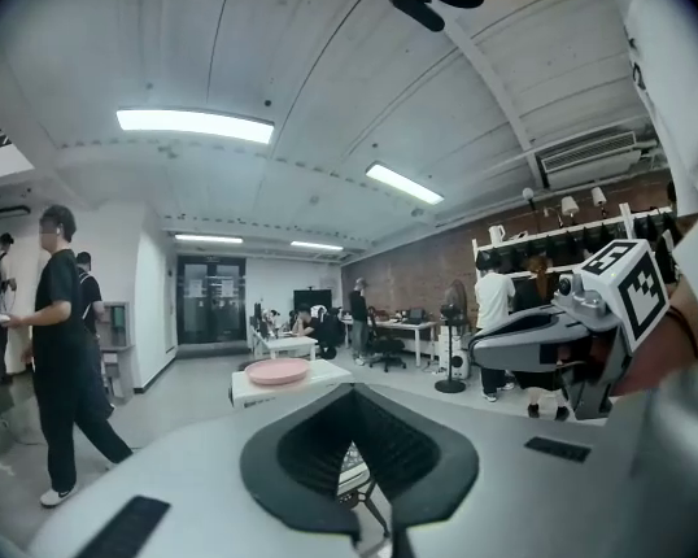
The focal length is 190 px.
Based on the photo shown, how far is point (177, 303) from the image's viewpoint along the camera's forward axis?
3.89 meters

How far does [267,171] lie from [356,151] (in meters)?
1.12

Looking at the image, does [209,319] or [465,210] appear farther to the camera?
[209,319]

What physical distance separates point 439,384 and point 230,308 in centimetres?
494.3

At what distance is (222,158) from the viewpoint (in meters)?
1.84

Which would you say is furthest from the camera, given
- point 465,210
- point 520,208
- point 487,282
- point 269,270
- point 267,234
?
point 269,270

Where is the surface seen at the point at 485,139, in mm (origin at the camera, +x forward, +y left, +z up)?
(1668, -1509, 1571)

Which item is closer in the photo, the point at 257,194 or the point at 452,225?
the point at 257,194

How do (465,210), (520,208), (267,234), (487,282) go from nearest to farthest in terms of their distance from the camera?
(487,282) → (520,208) → (465,210) → (267,234)

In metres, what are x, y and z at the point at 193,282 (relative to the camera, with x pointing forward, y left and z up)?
(4.192, 3.888, -0.047)

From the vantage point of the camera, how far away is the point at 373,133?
5.765 feet

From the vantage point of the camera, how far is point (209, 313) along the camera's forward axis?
14.182ft

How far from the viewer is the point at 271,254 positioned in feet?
16.52

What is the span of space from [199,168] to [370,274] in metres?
4.40

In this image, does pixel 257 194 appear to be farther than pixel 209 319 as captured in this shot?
No

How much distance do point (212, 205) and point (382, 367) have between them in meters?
4.04

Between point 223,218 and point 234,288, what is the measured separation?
2.15m

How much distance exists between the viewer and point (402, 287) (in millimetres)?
4400

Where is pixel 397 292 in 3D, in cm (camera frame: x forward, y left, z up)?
(453.1, -114.7, -31.9)

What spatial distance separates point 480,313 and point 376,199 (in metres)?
2.26

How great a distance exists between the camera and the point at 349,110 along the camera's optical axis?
148.6 centimetres

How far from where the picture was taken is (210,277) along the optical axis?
4.43 meters

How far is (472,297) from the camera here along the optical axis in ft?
10.08
